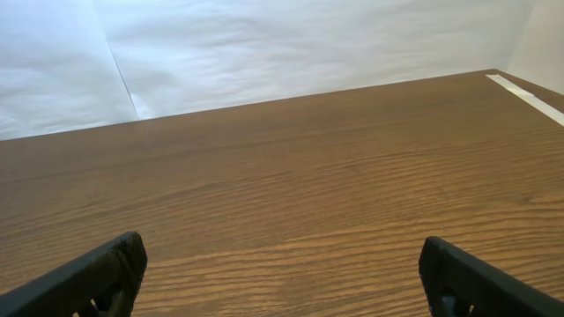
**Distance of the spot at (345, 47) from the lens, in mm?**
approx. 580mm

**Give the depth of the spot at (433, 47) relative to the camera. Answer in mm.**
approx. 607mm

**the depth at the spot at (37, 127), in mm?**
approx. 591mm

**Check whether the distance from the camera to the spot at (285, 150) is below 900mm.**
yes

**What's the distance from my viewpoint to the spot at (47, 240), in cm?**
approx. 34.3cm

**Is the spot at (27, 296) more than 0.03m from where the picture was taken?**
yes

